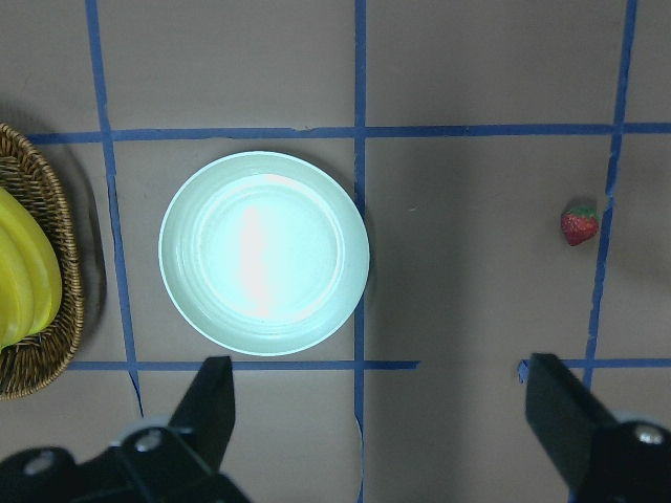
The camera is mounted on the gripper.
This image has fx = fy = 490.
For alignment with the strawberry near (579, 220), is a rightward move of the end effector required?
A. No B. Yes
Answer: B
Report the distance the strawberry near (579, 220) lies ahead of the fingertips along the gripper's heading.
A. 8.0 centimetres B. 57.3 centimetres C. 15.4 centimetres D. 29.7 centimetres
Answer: D
